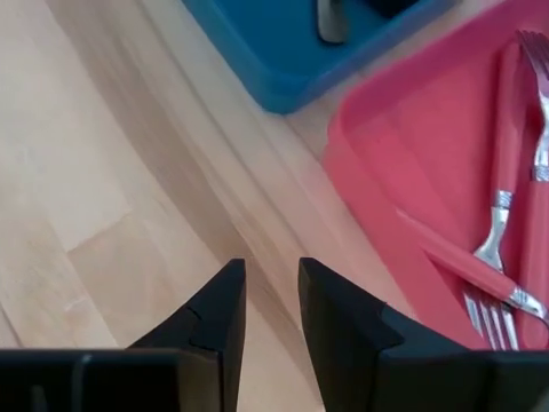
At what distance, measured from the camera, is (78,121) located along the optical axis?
0.216 meters

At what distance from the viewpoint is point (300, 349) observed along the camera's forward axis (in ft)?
0.698

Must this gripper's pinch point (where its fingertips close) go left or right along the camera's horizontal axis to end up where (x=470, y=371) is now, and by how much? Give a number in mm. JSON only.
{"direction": "right", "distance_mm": 20}

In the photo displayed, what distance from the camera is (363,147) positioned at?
23.2 centimetres

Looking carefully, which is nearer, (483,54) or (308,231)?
(308,231)

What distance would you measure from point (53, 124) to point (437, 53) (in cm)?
22.4

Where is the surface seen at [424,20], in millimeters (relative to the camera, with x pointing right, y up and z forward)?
(91, 114, 235)

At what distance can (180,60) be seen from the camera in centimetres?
22.8

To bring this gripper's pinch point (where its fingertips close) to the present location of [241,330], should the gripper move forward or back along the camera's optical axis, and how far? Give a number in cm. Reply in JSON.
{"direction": "back", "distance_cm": 2.3}

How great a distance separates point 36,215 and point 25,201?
11 mm

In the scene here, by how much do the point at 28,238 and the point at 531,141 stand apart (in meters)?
0.304

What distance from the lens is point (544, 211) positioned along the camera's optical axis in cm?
22.4

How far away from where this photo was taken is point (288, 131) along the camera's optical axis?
22.9 centimetres

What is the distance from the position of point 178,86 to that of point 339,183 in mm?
114

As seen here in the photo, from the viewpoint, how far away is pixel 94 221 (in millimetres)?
210

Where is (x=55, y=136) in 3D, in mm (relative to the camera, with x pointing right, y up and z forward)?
(-133, 42, 214)

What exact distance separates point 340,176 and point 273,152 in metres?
0.043

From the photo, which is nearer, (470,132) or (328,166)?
(328,166)

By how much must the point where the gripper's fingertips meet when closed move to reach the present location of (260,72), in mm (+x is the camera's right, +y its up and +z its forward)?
(-8, 85, 73)

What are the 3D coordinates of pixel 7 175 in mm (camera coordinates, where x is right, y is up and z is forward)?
(-160, 18, 208)

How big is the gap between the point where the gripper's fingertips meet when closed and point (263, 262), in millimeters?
108

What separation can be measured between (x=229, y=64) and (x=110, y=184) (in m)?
0.104

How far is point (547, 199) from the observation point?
225 millimetres

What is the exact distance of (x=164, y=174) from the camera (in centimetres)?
21.8

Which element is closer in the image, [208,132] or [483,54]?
[208,132]
